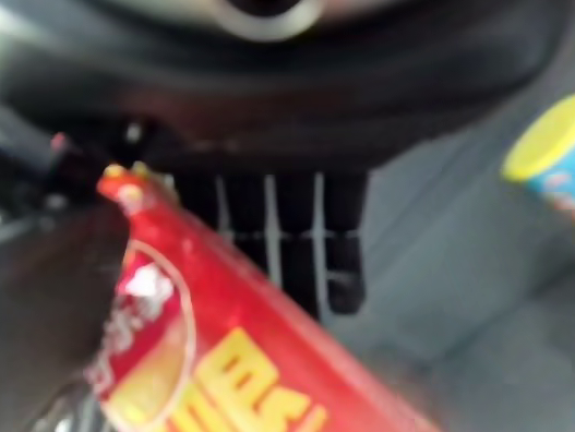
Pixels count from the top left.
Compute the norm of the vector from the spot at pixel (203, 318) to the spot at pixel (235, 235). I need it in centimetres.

~3.4 centimetres

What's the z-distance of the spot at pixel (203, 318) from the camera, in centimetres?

~8.0 centimetres

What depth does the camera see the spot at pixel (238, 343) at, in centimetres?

~7.8 centimetres

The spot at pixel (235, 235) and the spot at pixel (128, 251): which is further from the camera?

The spot at pixel (235, 235)

